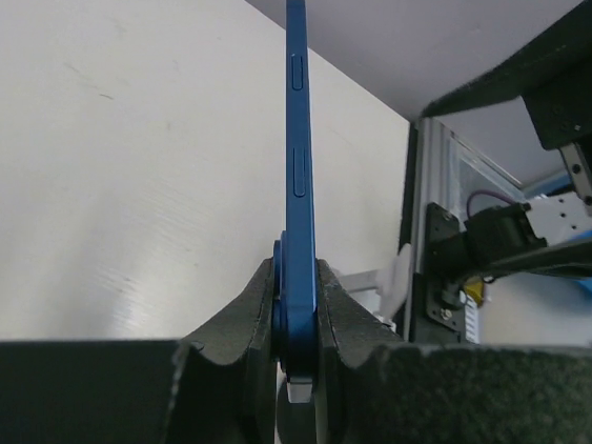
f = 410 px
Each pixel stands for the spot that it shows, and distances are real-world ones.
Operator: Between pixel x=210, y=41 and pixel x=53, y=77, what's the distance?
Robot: 0.211 m
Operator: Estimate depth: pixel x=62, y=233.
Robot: 0.358 m
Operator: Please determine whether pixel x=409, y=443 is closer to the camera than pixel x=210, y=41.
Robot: yes
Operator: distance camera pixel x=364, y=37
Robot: 0.681 m
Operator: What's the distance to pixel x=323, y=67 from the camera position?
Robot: 0.658 m
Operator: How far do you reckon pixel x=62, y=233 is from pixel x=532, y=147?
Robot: 0.806 m
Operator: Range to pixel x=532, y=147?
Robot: 0.789 m
